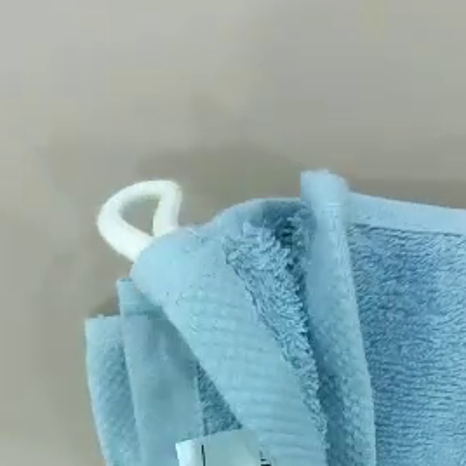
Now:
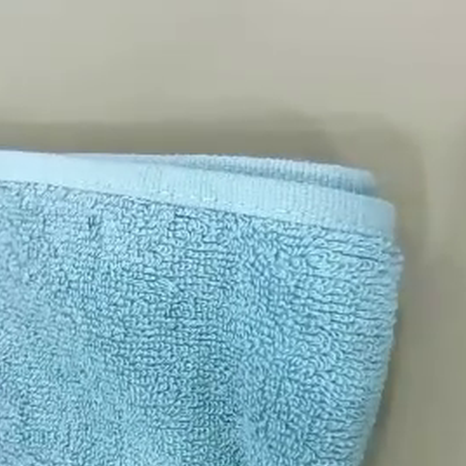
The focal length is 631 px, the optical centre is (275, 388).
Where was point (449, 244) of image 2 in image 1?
out of view
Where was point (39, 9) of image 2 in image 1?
out of view
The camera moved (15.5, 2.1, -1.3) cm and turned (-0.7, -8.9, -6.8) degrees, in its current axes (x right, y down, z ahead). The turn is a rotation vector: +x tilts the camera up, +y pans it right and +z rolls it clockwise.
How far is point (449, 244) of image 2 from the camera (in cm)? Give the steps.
Match in image 1: out of view, so can't triangulate
Estimated depth: about 14.5 cm
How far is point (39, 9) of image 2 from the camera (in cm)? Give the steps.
Match in image 1: out of view, so can't triangulate
Estimated depth: about 14.4 cm
